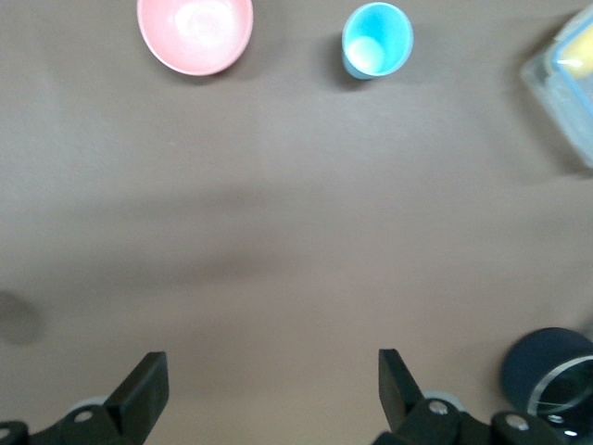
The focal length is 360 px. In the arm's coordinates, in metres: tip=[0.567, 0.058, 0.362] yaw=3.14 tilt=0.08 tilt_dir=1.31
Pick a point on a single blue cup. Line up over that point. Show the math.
Single blue cup: at (377, 40)
Going straight down, the gripper lands at: (293, 216)
Error right in the image ≈ 0.112 m
Error up in the image ≈ 0.233 m
Image right, in the arm's axes = (cos(yaw), sin(yaw)) = (cos(3.14), sin(3.14)) = (-1.000, 0.002)
Image up, in the arm's axes = (-sin(yaw), cos(yaw)) = (-0.002, -1.000)
Move = error right × image right + error up × image up = 0.112 × (-1.000, 0.002) + 0.233 × (-0.002, -1.000) = (-0.112, -0.233) m
Target = tip + move = (0.567, 0.058) + (-0.112, -0.233) = (0.455, -0.175) m
Distance to move = √((-0.112)² + (-0.233)²) = 0.259 m
Lined up already (within 0.02 m)? 0.259 ≥ 0.02, so no
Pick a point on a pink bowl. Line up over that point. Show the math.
Pink bowl: at (195, 31)
Going straight down, the gripper lands at: (293, 216)
Error right in the image ≈ -0.123 m
Error up in the image ≈ 0.248 m
Image right, in the arm's axes = (cos(yaw), sin(yaw)) = (cos(3.14), sin(3.14)) = (-1.000, 0.002)
Image up, in the arm's axes = (-sin(yaw), cos(yaw)) = (-0.002, -1.000)
Move = error right × image right + error up × image up = -0.123 × (-1.000, 0.002) + 0.248 × (-0.002, -1.000) = (0.123, -0.248) m
Target = tip + move = (0.567, 0.058) + (0.123, -0.248) = (0.690, -0.190) m
Distance to move = √(0.123² + (-0.248)²) = 0.277 m
Lined up already (within 0.02 m)? 0.277 ≥ 0.02, so no
